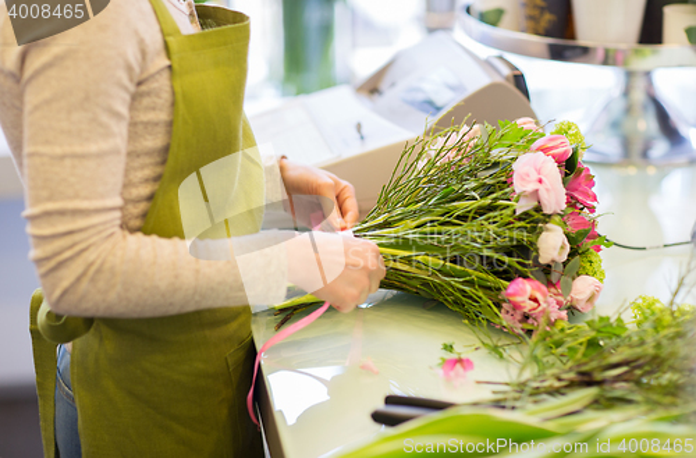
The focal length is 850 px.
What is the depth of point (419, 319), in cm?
95.3
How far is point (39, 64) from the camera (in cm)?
68.5
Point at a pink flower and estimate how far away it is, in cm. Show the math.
Location: (538, 183)
Opposite edges: (524, 155), (553, 212)
Span in the image = √((553 - 524)² + (212 - 155)²) = 64 px
Actual span ≈ 6.5 cm
Distance from the camera = focal length × actual span / span in the image = 850 × 6.5 / 64 = 86.3 cm
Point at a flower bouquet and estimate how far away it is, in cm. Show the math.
Location: (490, 224)
Opposite edges: (279, 305), (596, 216)
Span in the image = √((596 - 279)² + (305 - 216)²) = 329 px
Actual span ≈ 35.4 cm
Distance from the camera = focal length × actual span / span in the image = 850 × 35.4 / 329 = 91.5 cm
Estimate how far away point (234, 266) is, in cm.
78.9
